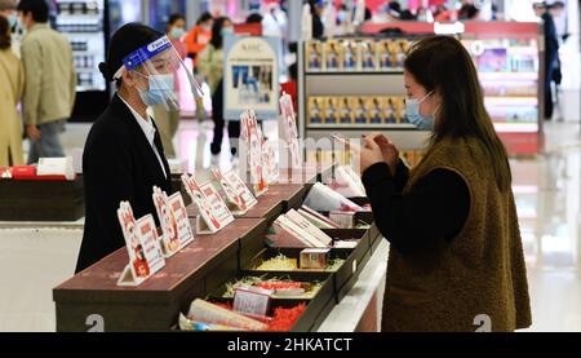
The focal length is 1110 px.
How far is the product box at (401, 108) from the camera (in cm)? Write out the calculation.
Endpoints: (398, 96), (402, 124)
True span ≈ 27.8 cm
Apparent span = sqrt((402 - 398)^2 + (124 - 96)^2) = 28 px
Distance = focal length * true span / apparent span = 1110 * 27.8 / 28 = 1102.1 cm
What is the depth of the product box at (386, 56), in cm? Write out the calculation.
Endpoints: (386, 40), (386, 69)
True span ≈ 29.7 cm
Apparent span = 69 - 40 = 29 px
Distance = focal length * true span / apparent span = 1110 * 29.7 / 29 = 1136.8 cm
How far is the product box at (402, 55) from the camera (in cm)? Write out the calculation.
Endpoints: (408, 40), (397, 66)
True span ≈ 28.8 cm
Apparent span = sqrt((408 - 397)^2 + (66 - 40)^2) = 28 px
Distance = focal length * true span / apparent span = 1110 * 28.8 / 28 = 1141.7 cm
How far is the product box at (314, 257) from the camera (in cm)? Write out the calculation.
Endpoints: (298, 259), (328, 259)
True span ≈ 10.0 cm
Apparent span = 328 - 298 = 30 px
Distance = focal length * true span / apparent span = 1110 * 10.0 / 30 = 370.0 cm
